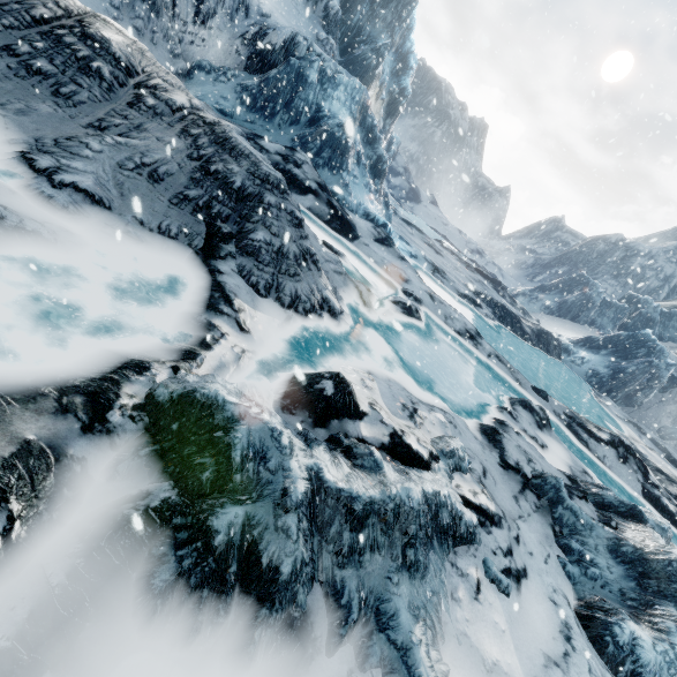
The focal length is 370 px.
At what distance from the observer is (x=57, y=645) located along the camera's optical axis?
6.71ft

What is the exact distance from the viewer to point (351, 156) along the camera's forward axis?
1967 centimetres

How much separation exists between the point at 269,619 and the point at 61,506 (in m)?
1.66

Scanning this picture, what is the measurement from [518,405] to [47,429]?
11230mm

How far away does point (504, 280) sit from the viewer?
66035 millimetres

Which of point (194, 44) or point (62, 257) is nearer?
point (62, 257)

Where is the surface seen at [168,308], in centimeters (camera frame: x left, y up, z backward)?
(225, 40, -484)

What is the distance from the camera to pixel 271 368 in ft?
17.6

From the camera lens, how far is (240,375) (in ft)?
15.3

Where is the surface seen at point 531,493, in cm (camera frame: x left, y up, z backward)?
(-343, -276, -670)

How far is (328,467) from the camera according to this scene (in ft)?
12.1

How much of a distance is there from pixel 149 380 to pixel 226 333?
1514 millimetres

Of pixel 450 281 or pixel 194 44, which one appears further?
pixel 450 281

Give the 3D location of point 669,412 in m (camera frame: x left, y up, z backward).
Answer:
(-26.59, -5.92, -30.27)

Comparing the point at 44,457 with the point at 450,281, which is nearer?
the point at 44,457

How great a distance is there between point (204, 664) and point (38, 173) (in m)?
5.86

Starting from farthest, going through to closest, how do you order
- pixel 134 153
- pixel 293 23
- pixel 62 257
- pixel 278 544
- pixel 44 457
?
pixel 293 23 → pixel 134 153 → pixel 62 257 → pixel 278 544 → pixel 44 457

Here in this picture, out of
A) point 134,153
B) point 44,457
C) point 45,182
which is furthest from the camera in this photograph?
point 134,153

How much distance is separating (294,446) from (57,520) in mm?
1844

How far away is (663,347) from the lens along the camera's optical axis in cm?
3217

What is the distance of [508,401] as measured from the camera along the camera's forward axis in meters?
11.1

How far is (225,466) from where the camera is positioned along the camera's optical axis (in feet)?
10.0

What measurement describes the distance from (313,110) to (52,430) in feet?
67.8
